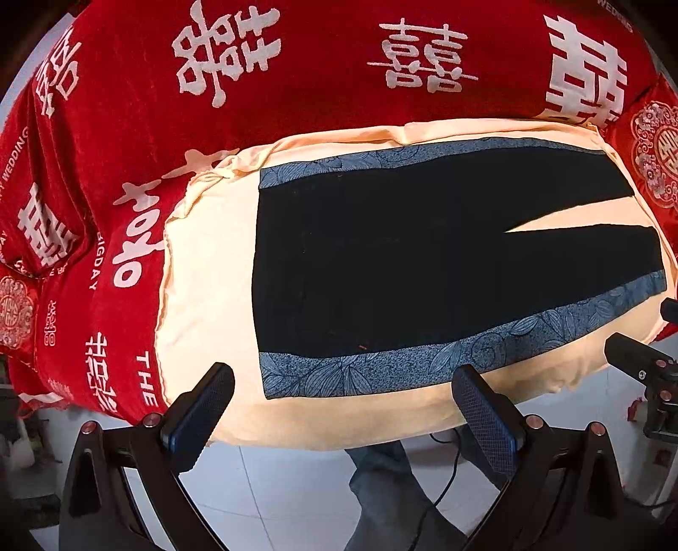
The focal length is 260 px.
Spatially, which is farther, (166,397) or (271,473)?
(271,473)

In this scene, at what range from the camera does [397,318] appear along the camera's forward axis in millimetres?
318

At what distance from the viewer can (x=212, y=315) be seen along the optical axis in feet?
1.211

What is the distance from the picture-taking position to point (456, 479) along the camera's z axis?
0.711m

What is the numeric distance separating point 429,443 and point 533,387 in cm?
62.3

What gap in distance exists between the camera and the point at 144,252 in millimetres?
451

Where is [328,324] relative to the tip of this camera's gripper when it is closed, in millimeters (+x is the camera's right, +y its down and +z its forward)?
(-17, 13, 195)

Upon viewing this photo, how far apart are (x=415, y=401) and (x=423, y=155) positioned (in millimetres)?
394

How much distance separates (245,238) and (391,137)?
1.066ft

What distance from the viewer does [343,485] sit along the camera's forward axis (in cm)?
74.4

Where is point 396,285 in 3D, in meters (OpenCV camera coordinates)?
(0.070, -0.002, 0.330)

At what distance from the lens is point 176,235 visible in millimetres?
431

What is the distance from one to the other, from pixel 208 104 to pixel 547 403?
4.349ft

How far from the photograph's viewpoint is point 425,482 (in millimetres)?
724

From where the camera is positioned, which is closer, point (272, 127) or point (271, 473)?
point (272, 127)

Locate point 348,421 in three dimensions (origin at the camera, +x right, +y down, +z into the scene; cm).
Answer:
(0.9, 18.0, 31.5)

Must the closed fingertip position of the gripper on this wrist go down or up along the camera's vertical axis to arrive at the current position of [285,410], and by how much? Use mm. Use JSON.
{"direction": "down", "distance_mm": 133}

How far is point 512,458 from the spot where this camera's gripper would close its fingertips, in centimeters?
9.5

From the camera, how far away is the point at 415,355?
11.96 inches

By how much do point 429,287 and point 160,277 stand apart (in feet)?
1.544

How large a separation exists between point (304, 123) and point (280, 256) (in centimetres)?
26.7

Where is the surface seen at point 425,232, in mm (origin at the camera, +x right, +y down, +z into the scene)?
(118, -76, 348)

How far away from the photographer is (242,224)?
0.404 m

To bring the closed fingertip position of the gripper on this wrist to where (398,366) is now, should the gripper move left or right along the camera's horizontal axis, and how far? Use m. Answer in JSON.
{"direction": "right", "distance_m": 0.070}
